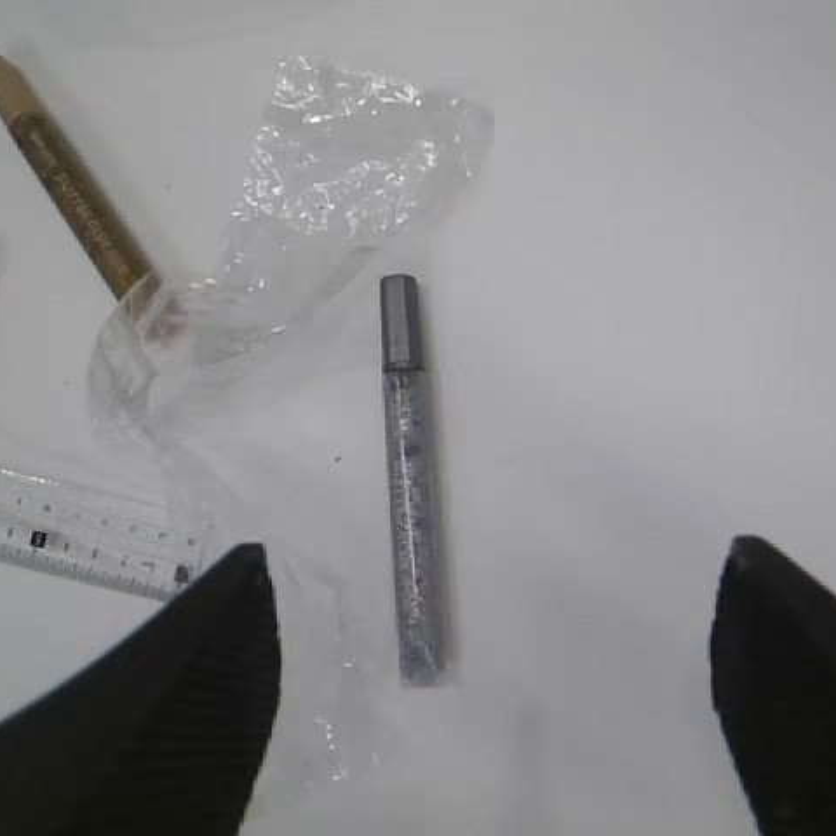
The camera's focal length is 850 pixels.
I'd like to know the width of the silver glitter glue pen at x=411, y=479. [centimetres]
1.6 centimetres
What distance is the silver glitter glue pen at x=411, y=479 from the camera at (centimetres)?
26.7 centimetres
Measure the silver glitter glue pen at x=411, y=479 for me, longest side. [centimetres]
12.9 centimetres
